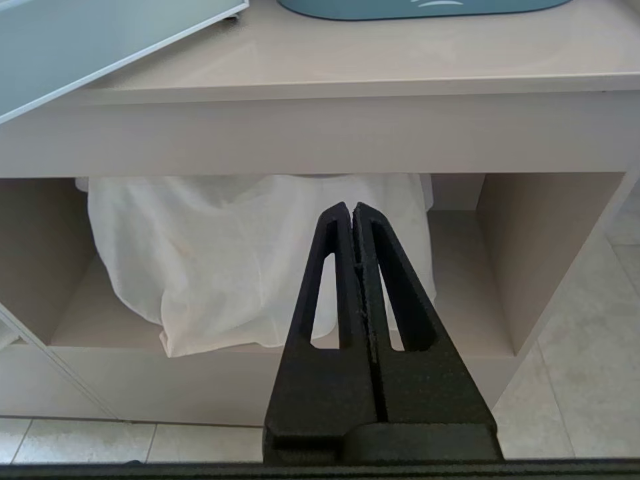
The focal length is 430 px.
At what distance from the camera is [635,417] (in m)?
1.012

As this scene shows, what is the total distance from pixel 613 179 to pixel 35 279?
0.858 m

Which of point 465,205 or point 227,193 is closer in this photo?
point 227,193

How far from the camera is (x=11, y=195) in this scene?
2.223 feet

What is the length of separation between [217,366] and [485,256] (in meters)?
0.547

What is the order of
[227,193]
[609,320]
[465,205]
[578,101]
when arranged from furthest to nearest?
[609,320] → [465,205] → [227,193] → [578,101]

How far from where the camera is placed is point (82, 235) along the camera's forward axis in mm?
860

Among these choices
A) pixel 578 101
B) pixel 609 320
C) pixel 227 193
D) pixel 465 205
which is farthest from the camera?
pixel 609 320

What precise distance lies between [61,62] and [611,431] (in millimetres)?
1247

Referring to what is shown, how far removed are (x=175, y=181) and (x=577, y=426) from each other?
41.11 inches

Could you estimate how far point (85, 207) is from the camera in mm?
869

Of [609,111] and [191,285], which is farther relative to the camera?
[191,285]

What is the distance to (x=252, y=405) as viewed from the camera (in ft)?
3.023

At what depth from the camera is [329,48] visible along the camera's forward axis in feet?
1.284

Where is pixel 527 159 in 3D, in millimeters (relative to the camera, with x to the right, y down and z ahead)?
(197, -77, 409)

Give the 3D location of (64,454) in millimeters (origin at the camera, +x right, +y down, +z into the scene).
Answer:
(-603, 505, 998)

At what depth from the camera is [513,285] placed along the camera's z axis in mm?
716

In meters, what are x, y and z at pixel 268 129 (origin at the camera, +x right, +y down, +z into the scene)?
(-0.047, -0.101, 0.391)

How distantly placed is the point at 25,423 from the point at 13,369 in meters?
0.330

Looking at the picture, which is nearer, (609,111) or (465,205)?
(609,111)

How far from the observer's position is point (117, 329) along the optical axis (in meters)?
0.779

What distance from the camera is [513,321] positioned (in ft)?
2.355
